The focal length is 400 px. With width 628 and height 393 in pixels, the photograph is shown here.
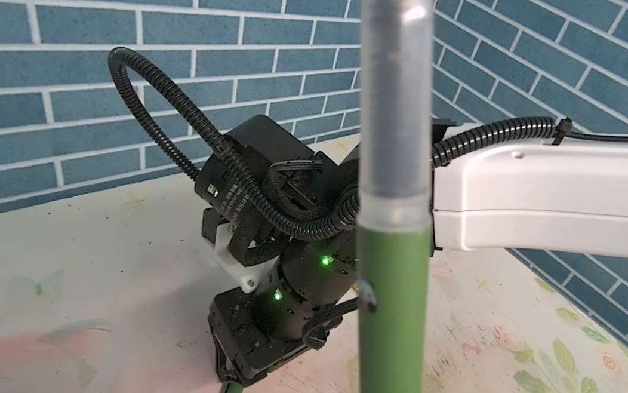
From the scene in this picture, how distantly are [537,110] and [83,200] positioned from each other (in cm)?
67.0

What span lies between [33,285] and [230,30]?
1.131 feet

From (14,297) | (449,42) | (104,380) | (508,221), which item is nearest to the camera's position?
(508,221)

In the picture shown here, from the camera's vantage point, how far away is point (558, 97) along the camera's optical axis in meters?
0.595

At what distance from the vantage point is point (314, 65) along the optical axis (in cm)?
68.1

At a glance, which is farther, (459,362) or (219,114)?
(219,114)

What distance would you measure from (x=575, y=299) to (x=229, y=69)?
0.674m

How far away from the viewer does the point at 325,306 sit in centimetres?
28.5

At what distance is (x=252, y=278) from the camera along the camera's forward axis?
29.2 cm

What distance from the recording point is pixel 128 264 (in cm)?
48.9

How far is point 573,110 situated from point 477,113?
17.2cm

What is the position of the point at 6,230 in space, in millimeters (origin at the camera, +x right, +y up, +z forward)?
(-320, -34, 495)

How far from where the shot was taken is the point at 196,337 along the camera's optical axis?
17.12 inches

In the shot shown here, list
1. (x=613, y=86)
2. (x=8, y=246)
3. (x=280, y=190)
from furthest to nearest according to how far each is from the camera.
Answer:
(x=613, y=86), (x=8, y=246), (x=280, y=190)

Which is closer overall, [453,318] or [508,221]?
[508,221]

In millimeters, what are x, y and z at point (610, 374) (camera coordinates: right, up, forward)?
(415, -233, 488)

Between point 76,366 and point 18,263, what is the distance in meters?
0.136

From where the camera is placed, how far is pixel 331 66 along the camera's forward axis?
703mm

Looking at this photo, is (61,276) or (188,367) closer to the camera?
(188,367)

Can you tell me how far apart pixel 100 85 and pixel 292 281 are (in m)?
0.361

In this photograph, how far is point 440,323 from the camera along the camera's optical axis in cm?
50.3

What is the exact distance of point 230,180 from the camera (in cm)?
25.5

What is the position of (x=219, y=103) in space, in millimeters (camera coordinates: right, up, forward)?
(-128, 122, 611)
